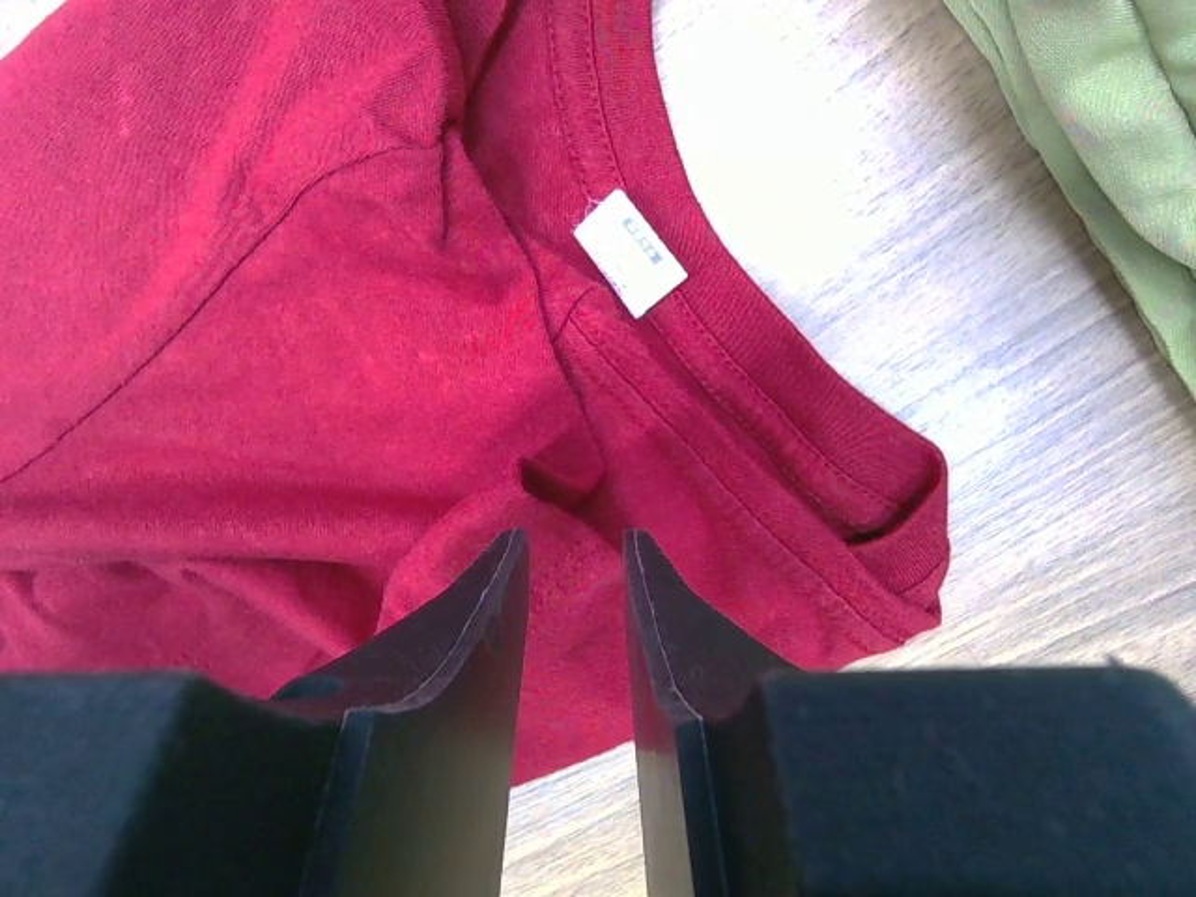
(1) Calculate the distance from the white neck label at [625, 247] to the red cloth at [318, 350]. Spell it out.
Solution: eight centimetres
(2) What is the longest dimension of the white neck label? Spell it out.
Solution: three centimetres
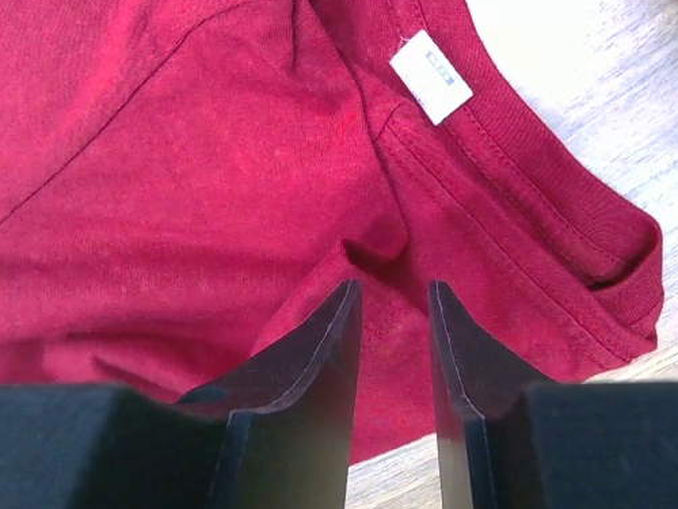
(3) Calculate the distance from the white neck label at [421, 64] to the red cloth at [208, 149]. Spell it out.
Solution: eight centimetres
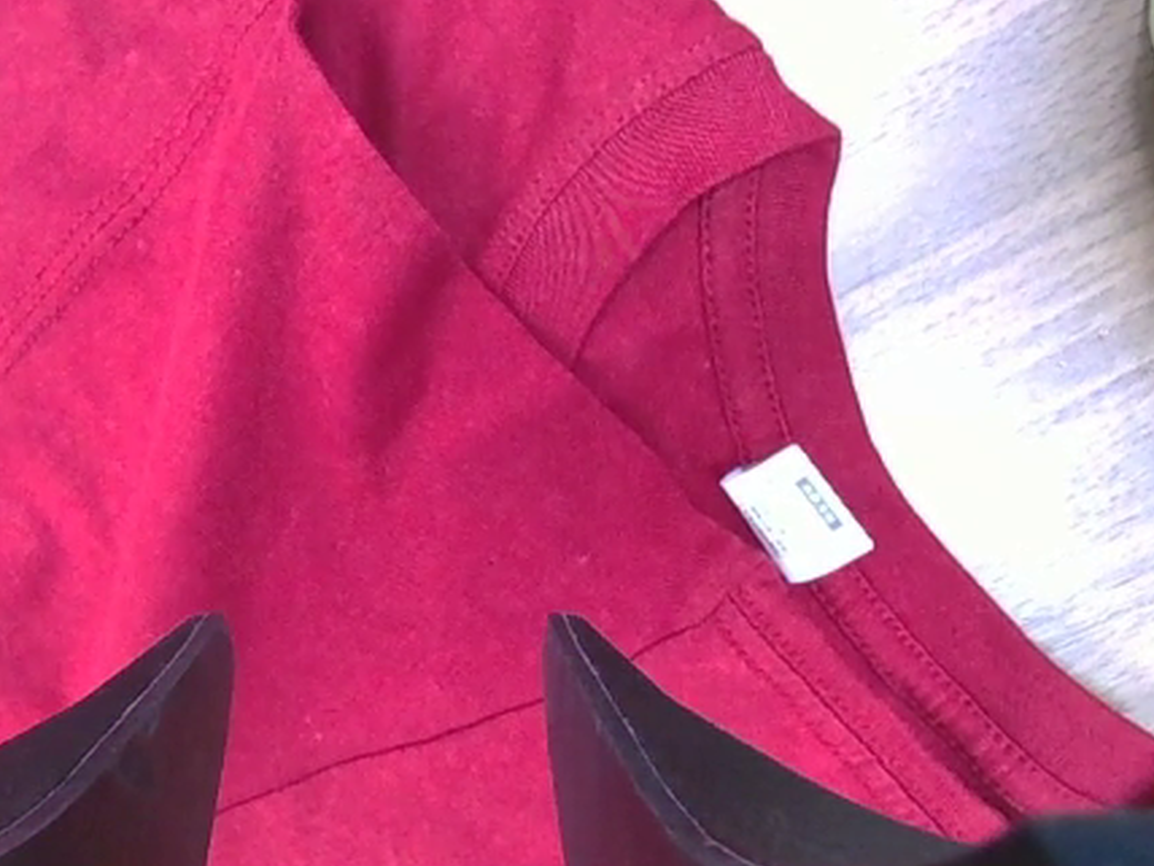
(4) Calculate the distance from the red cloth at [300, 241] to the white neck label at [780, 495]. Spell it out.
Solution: eleven centimetres
